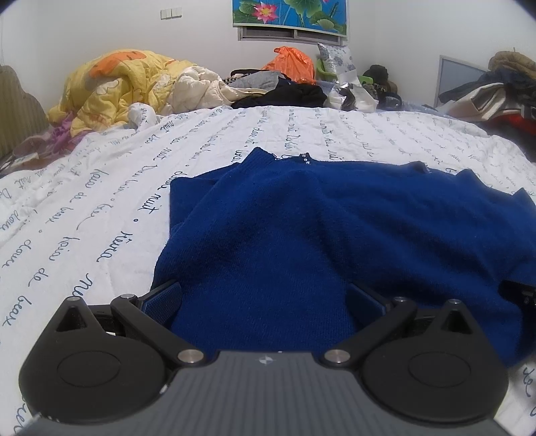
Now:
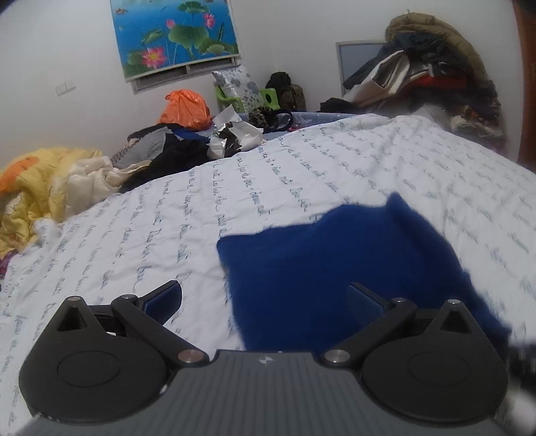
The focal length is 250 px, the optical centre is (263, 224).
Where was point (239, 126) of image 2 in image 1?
[358, 91]
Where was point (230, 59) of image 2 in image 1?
[337, 38]
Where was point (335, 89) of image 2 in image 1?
[429, 99]
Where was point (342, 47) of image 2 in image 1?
[445, 62]
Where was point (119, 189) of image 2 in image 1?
[231, 104]
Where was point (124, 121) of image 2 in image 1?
[221, 62]
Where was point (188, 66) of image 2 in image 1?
[296, 31]
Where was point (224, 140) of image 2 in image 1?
[344, 97]
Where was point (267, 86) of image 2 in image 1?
[365, 74]
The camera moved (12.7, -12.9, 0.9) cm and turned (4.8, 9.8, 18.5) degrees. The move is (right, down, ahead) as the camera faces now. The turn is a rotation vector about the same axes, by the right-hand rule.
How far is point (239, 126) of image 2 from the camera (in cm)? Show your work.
Same point in image 1: (358, 91)
Lens distortion: too large to triangulate
Depth ≈ 79.2 cm
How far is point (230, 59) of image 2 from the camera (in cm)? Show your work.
Same point in image 1: (337, 38)
Lens distortion: too large to triangulate
Depth ≈ 214.5 cm
